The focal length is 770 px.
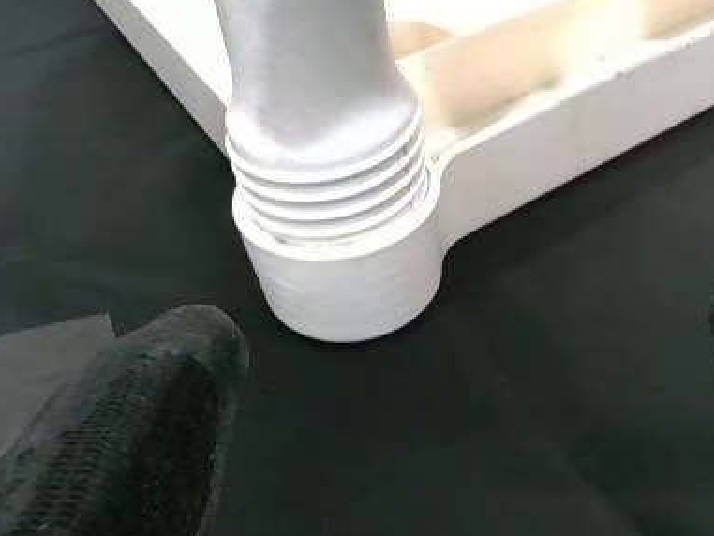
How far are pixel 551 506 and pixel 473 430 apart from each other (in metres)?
0.023

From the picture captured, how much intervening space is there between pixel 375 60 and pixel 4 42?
249 mm

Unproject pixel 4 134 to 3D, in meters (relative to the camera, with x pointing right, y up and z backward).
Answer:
(-0.121, 0.047, -0.277)

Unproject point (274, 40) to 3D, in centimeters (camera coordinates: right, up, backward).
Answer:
(-1.4, 4.1, -13.8)

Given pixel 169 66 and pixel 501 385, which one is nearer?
pixel 501 385

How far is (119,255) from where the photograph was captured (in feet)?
0.712

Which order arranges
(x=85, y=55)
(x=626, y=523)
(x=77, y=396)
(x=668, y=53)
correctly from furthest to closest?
(x=85, y=55) > (x=668, y=53) > (x=626, y=523) > (x=77, y=396)

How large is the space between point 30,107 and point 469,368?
201 millimetres

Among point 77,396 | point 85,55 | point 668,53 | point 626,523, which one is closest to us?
point 77,396

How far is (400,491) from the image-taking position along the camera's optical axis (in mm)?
154

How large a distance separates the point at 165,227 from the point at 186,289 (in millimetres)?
28

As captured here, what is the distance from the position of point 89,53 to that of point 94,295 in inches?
5.84

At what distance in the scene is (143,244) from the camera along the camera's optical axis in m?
0.220

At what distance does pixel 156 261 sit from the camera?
0.214 m

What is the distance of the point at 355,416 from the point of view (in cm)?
16.9

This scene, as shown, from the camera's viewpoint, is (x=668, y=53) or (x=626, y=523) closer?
(x=626, y=523)

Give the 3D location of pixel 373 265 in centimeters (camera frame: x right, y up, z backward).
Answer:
(0.4, 0.1, -16.4)

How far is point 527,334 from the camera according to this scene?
7.04 inches

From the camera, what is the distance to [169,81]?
0.896 feet

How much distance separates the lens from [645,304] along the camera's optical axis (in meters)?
0.180

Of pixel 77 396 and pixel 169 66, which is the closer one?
pixel 77 396

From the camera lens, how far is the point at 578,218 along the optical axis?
0.205 m

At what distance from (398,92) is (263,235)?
0.138 ft
